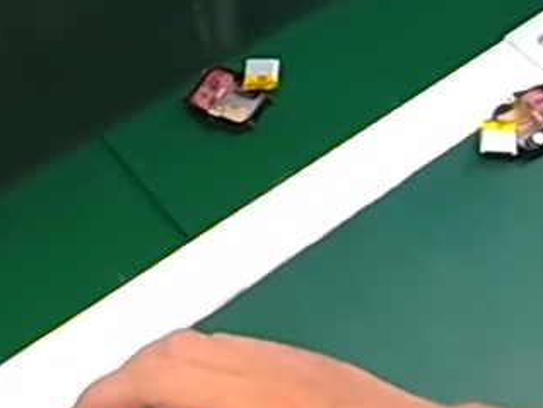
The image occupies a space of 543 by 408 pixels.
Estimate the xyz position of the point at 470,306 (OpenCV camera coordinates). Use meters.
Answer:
(0.102, 0.052, 0.494)

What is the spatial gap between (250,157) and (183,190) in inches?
1.72

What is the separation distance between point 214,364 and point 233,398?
1.7 cm

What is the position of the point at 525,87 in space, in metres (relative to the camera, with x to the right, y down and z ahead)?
(0.150, -0.069, 0.560)

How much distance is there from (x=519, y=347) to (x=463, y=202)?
86mm

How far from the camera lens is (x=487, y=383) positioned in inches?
18.54

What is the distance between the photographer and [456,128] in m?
0.542

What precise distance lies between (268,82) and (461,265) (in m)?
0.155

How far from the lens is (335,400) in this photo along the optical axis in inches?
15.61

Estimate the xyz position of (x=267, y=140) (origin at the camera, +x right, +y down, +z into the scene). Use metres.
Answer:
(-0.002, -0.037, 0.566)

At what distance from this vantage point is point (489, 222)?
20.25 inches

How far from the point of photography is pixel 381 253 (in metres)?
0.514

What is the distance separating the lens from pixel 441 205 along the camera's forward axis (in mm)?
524

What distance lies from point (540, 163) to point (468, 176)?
0.136 ft

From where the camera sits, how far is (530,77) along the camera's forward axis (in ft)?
1.855

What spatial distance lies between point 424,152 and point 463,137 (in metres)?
0.024

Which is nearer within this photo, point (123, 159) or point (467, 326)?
point (467, 326)

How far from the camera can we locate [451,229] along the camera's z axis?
51.5cm

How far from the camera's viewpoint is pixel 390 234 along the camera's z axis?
0.518 m
